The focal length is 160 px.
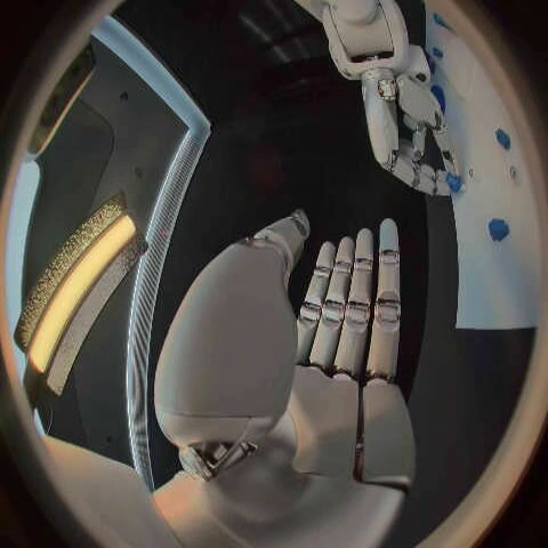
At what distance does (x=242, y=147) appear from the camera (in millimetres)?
978

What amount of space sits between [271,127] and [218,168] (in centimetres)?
47.3

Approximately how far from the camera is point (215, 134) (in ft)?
4.237

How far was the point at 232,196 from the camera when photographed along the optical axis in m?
0.888

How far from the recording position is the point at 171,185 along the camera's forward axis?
3.728 feet

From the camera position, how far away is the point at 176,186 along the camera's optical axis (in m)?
1.169

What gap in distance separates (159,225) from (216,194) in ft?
1.972

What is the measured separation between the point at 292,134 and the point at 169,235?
1159 mm

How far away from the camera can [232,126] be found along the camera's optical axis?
3.796ft

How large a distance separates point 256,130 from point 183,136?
2.727ft

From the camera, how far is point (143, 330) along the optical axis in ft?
3.058

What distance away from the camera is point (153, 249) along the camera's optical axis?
104.3 centimetres

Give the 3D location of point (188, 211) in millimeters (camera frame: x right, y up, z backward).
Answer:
(-710, 409, -1105)

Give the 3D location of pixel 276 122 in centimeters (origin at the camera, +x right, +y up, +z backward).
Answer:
(0.5, 83.7, -87.3)

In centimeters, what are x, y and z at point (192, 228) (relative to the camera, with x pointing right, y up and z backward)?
(-61.3, 26.7, -101.9)

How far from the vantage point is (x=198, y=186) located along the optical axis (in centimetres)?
114.1
